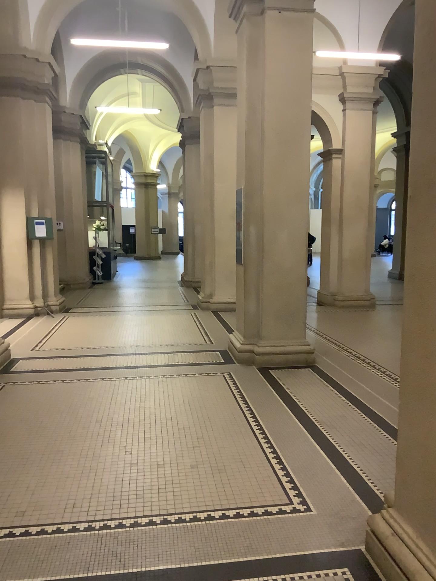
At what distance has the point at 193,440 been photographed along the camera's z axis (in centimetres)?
357

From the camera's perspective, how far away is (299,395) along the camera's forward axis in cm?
455

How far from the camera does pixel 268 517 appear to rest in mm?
2607

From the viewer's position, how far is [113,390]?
4.66m

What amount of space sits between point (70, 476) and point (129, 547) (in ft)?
2.70

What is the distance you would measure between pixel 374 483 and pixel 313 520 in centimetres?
60

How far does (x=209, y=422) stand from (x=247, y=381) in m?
1.13

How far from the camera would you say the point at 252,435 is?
3652mm

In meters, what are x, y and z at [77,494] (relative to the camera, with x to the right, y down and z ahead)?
(-0.82, 1.23, 2.83)

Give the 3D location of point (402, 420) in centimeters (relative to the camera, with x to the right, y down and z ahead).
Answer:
(83, 61, 217)

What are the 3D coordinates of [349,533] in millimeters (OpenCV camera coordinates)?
(683, 1285, 2488)

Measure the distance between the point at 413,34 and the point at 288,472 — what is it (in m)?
2.52

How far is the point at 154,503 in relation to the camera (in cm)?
274

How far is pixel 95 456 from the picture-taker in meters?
3.30

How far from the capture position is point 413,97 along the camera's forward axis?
2.01m

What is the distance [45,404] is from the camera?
14.0 feet
